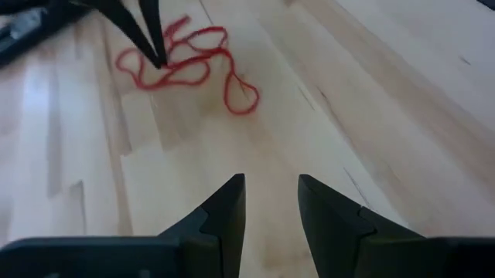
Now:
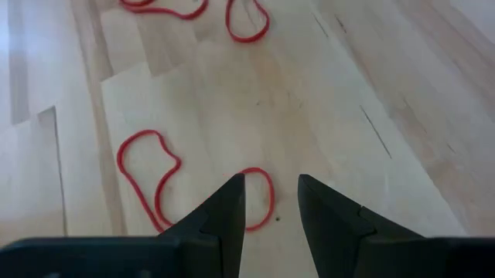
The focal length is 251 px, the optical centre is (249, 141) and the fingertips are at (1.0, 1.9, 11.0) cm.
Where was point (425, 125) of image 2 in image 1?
[405, 185]
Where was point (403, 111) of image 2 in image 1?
[385, 173]
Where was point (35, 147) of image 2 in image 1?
[66, 218]
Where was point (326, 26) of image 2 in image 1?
[310, 97]
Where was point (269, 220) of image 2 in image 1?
out of view
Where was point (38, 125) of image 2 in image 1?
[69, 197]
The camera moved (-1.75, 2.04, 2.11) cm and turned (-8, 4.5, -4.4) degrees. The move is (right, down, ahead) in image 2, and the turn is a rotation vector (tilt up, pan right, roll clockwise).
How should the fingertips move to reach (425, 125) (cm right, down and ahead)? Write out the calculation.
Match in image 1: (405, 185)
Lens distortion: small
Corrected for the turn = (405, 185) rotated by (8, -4.5, 4.4) degrees = (374, 159)
Disparity in x = 374 - 425 = -51 px
Pixels from centre = 374 - 249 = 125 px
Depth = (focal length * move right - pixels from centre * move ahead) / disparity = (251 * (-1.75) - 125 * 2.11) / (-51) = (-439.25 - 263.75) / (-51) = -703 / (-51) = 13.8 cm
Right of the camera = (x - centre x) * depth / focal length = (425 - 249) * 13.8 / 251 = 9.7 cm
Down from the camera = (y - centre y) * depth / focal length = (125 - 141) * 13.8 / 251 = -0.9 cm
From the fingertips = (right, down, depth) - fingertips = (9.7, -0.9, 13.8) - (1.0, 1.9, 11.0) = (8.7, -2.8, 2.8) cm
Between the fingers? no
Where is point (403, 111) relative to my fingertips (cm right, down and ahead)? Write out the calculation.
Match in image 1: (385, 173)
Lens distortion: small
Corrected for the turn = (385, 173) rotated by (8, -4.5, 4.4) degrees = (358, 146)
Disparity in x = 358 - 403 = -45 px
Pixels from centre = 358 - 249 = 109 px
Depth = (focal length * move right - pixels from centre * move ahead) / disparity = (251 * (-1.75) - 109 * 2.11) / (-45) = (-439.25 - 229.99) / (-45) = -669.24 / (-45) = 14.9 cm
Right of the camera = (x - centre x) * depth / focal length = (403 - 249) * 14.9 / 251 = 9.1 cm
Down from the camera = (y - centre y) * depth / focal length = (111 - 141) * 14.9 / 251 = -1.8 cm
From the fingertips = (right, down, depth) - fingertips = (9.1, -1.8, 14.9) - (1.0, 1.9, 11.0) = (8.1, -3.7, 3.9) cm
Between the fingers? no
